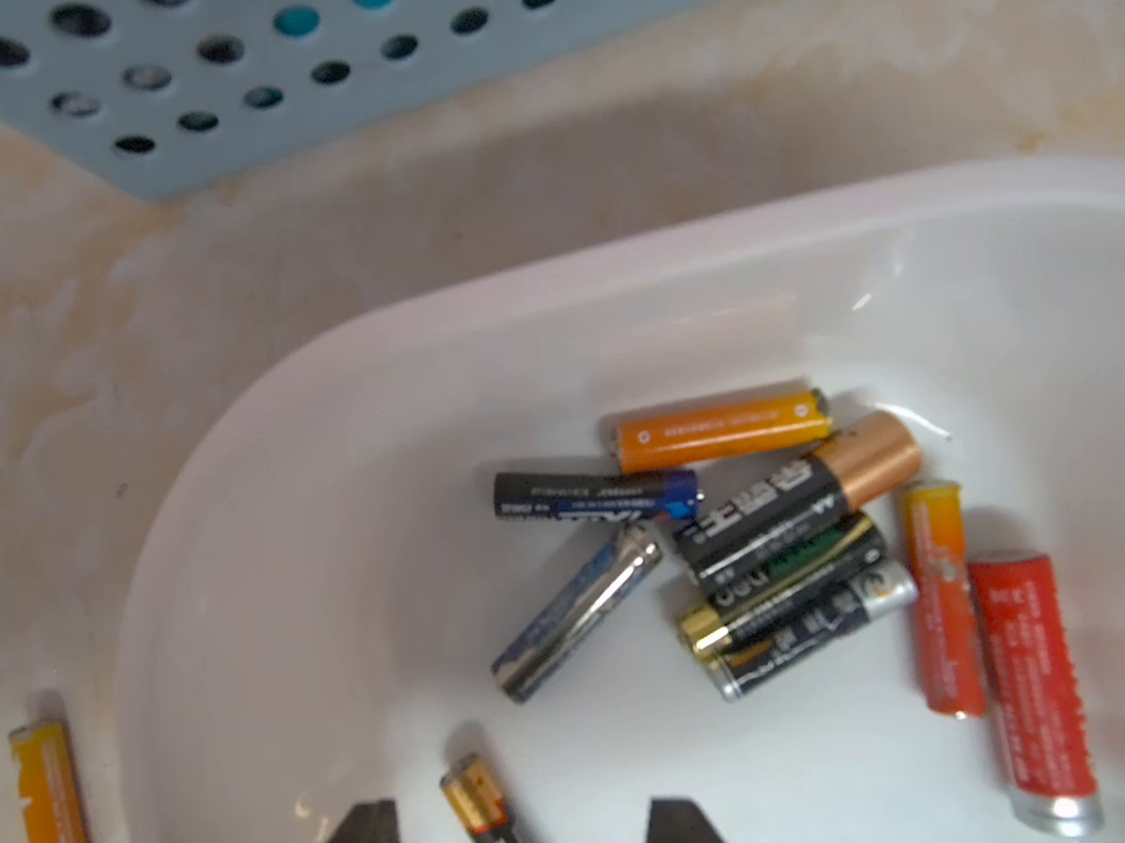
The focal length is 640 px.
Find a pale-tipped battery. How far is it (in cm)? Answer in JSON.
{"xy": [612, 574], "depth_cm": 13.6}
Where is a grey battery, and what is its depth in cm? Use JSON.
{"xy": [882, 590], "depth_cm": 12.9}
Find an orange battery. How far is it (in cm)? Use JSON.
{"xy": [39, 744], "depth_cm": 14.9}
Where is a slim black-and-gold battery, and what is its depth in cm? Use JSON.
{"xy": [467, 783], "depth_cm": 13.9}
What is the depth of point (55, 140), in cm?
12.5
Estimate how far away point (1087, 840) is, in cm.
12.9
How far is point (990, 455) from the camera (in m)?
0.134
